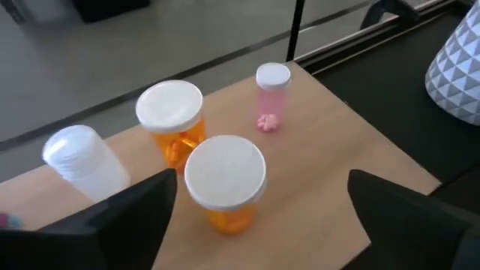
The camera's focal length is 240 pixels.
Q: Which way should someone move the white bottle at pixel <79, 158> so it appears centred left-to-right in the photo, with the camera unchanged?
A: right
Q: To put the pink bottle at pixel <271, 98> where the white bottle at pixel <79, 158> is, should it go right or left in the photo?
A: left
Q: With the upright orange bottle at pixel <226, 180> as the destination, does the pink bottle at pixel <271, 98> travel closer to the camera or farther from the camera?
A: closer
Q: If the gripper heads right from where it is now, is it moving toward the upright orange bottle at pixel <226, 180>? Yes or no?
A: no
